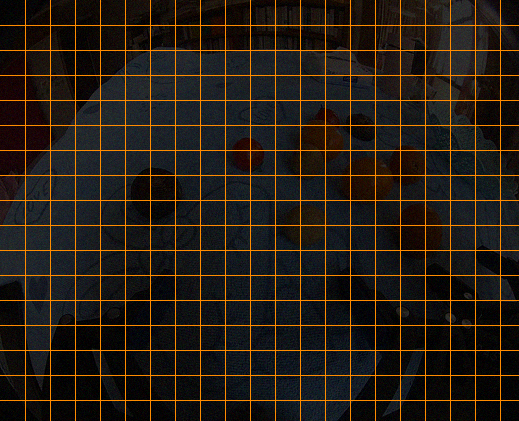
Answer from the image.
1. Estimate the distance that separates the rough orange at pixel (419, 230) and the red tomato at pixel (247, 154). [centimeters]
13.6cm
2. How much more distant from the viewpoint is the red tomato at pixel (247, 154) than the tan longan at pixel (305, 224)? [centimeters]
3.8cm
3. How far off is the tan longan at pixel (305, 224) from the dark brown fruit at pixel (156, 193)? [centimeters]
10.0cm
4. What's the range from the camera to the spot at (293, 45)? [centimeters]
98.6cm
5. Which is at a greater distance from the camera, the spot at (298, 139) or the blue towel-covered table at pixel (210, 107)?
the blue towel-covered table at pixel (210, 107)
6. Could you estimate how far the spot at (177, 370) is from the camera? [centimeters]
7.5cm
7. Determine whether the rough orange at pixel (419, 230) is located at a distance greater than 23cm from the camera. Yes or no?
no
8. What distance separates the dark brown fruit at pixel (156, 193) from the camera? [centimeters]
12.5cm
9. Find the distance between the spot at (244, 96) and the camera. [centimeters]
25.3cm
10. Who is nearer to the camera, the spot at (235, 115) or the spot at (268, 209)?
the spot at (268, 209)
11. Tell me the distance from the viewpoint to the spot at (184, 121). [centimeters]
21.8cm
